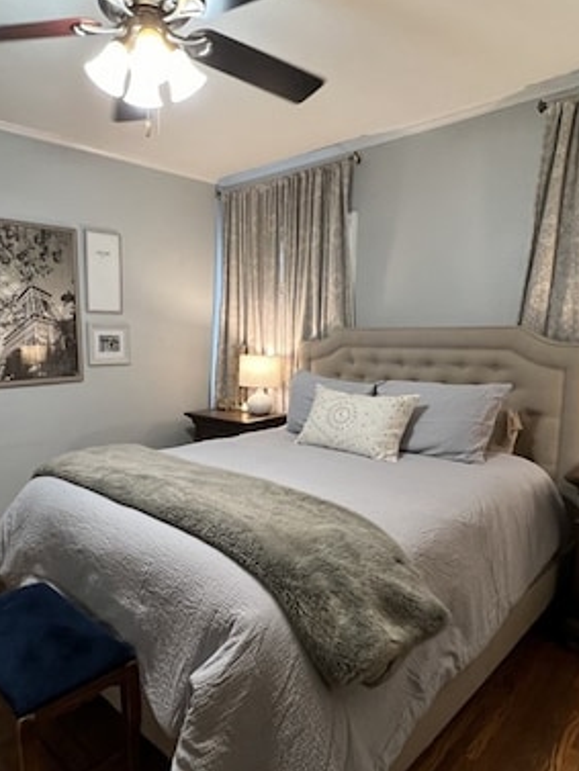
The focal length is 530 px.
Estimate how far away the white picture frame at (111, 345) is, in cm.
358.4
